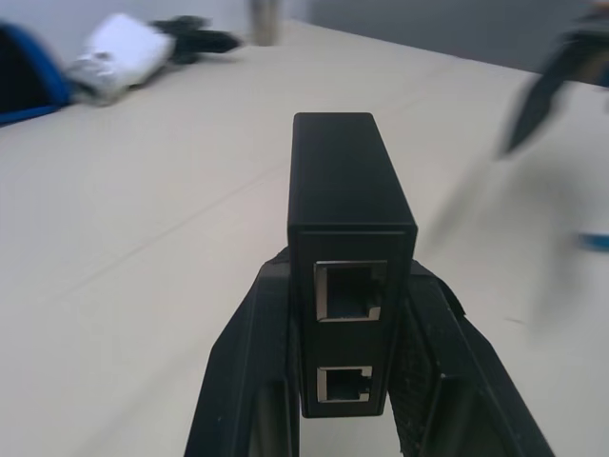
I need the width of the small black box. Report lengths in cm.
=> 2.0
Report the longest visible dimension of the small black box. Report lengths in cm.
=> 7.2
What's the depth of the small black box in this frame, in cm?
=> 6.1
